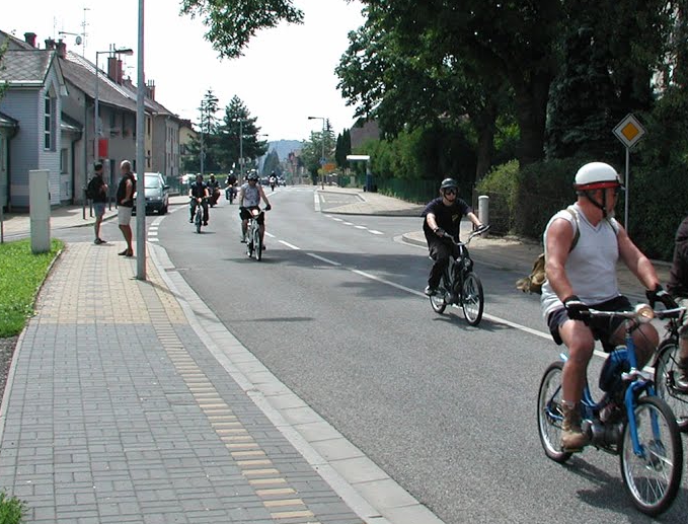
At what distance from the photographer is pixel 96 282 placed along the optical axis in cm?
1521

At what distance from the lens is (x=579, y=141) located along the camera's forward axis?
27.5m

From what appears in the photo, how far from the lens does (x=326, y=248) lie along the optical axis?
82.9 ft

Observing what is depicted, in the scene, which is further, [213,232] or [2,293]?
[213,232]

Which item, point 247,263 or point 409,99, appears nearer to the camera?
point 247,263

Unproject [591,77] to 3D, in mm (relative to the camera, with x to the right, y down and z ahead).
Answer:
(7025, -5239, 27654)

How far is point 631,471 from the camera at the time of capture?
17.1ft

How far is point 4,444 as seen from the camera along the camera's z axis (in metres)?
6.14

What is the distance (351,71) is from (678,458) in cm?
5394

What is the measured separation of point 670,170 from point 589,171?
47.2ft

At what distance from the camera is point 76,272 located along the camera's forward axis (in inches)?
657

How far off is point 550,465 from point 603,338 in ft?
3.24

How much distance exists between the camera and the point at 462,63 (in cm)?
2760

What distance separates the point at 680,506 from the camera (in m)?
5.23

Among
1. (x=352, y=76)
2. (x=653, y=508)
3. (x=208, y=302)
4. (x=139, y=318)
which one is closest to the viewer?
(x=653, y=508)

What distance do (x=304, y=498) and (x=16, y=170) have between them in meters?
41.1

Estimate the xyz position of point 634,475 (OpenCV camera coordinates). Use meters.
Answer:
(1.53, 1.12, 5.19)

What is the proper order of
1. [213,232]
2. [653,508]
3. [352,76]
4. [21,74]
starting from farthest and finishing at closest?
[352,76] > [21,74] > [213,232] > [653,508]

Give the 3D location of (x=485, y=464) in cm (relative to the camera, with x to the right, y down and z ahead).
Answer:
(87, 123, 607)

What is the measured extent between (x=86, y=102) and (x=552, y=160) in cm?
4038

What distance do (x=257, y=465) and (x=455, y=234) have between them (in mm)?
7238

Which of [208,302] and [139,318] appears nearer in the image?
[139,318]

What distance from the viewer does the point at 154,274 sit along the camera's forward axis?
674 inches
